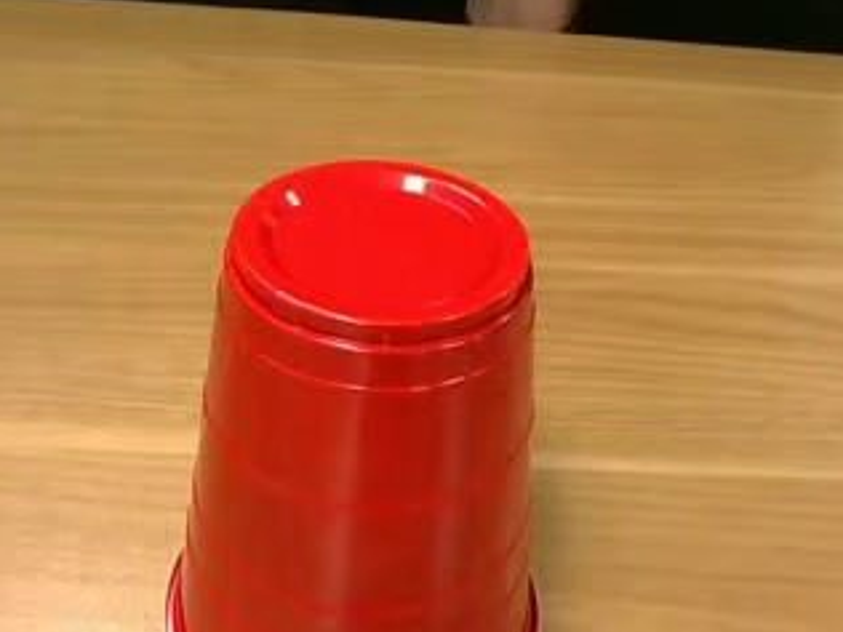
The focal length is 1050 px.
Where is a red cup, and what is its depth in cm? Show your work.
Pixel: (353, 612)
Opposite edges: (196, 470), (526, 470)
Span in the image = 526 − 196 = 330 px
Real span ≈ 7.1 cm
Depth = focal length × real span ÷ span in the image = 1050 × 7.1 ÷ 330 = 22.6 cm
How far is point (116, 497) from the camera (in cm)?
29.1
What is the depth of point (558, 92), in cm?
54.7
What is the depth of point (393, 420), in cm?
19.6
